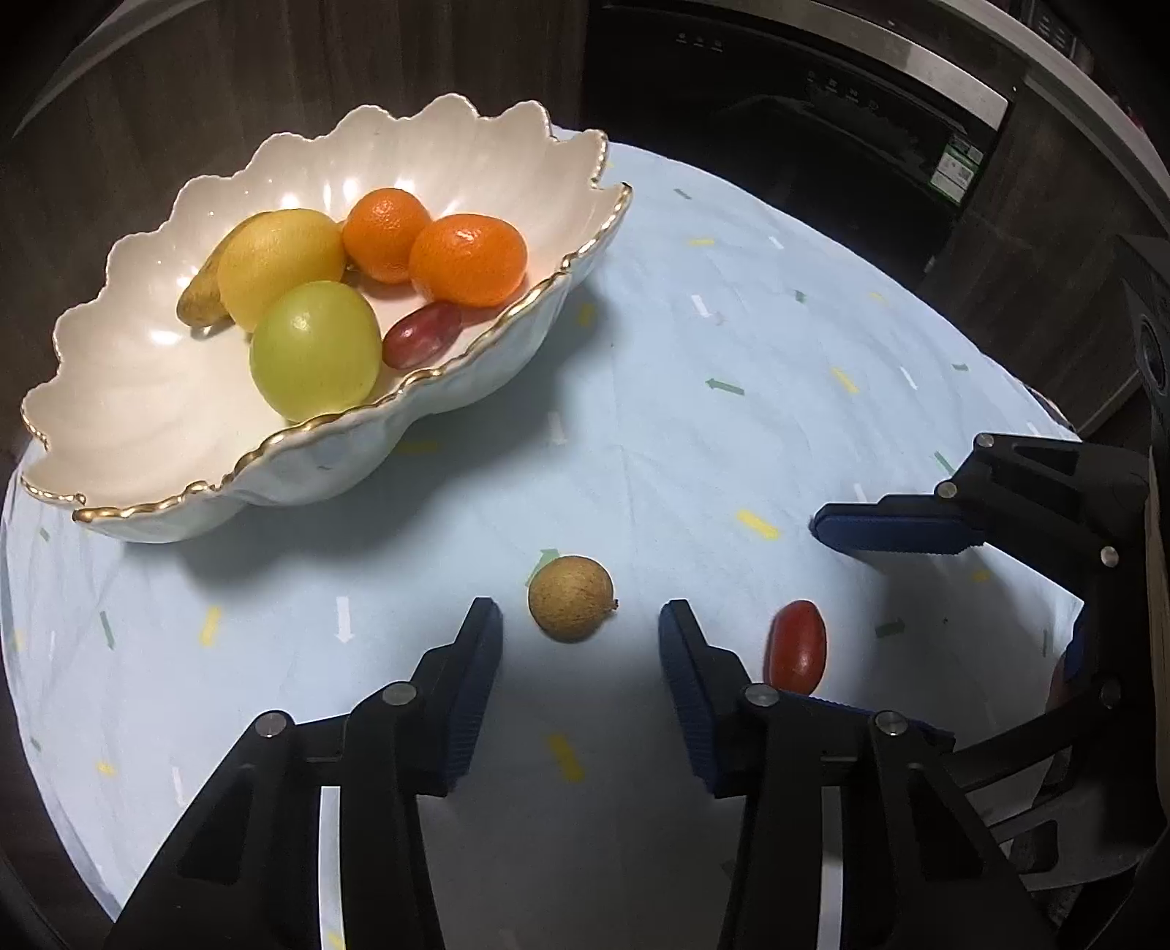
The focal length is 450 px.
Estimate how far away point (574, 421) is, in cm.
15.6
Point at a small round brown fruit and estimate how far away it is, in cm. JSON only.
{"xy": [570, 592], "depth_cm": 11.1}
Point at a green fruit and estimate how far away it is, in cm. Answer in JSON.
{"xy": [314, 357], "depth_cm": 11.3}
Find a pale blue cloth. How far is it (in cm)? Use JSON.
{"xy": [619, 453], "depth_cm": 15.1}
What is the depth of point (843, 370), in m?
0.180
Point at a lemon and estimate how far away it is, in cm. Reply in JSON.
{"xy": [278, 252], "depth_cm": 12.7}
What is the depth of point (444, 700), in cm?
7.4
